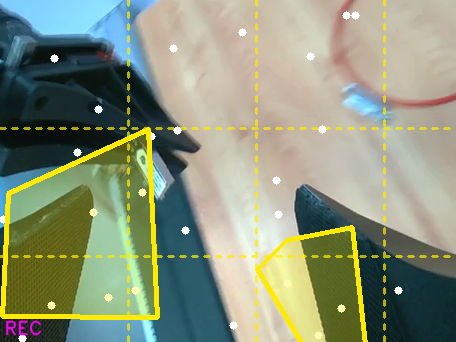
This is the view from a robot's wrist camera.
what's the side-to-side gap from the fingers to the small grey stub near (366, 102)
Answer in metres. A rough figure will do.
right by 0.21
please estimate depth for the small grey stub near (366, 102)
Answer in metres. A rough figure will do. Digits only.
0.48
